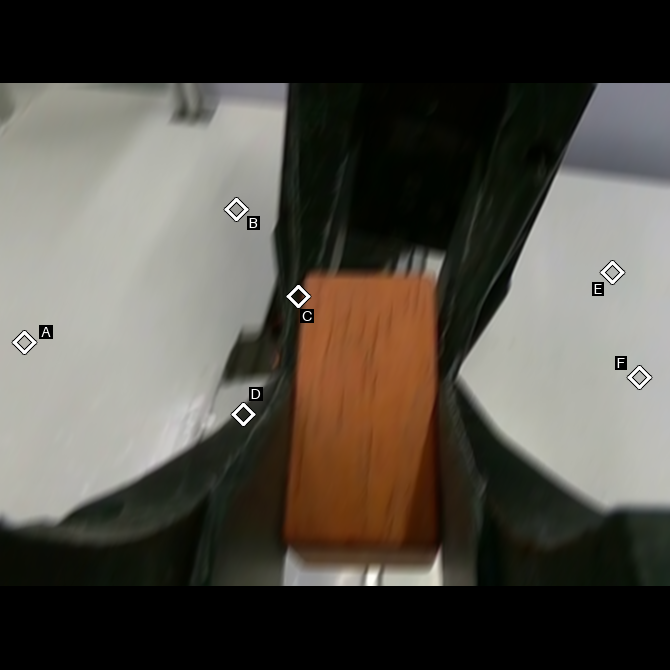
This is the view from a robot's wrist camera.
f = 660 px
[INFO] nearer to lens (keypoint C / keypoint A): keypoint C
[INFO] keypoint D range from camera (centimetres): 11.8
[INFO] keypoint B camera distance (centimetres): 71.9
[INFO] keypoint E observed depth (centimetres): 65.2
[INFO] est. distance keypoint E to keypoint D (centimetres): 61.9
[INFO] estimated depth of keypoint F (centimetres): 57.4
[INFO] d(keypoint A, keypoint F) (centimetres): 55.6
